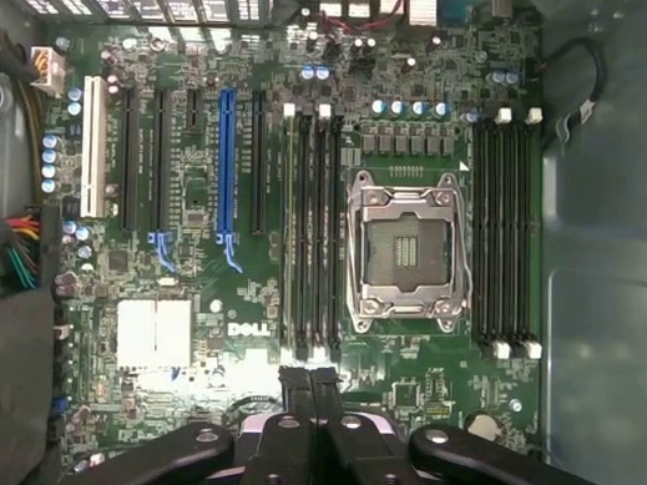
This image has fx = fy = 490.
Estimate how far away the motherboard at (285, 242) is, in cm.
31.5
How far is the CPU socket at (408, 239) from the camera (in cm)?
31.0
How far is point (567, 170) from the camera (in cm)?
30.3
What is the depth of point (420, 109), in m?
0.313
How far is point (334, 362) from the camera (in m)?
0.311
